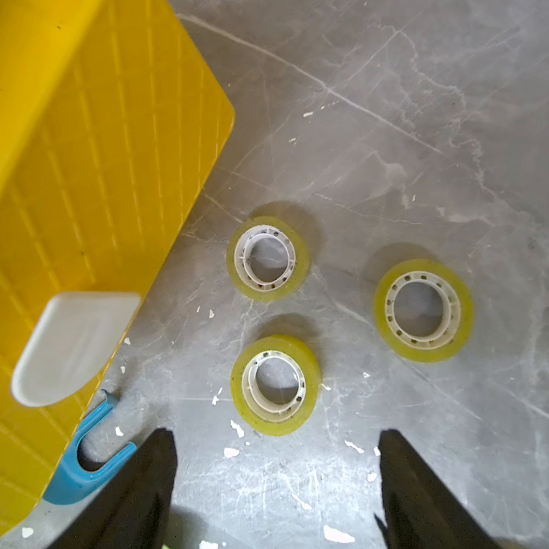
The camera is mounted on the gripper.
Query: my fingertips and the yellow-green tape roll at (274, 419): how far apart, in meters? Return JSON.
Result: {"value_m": 0.085}
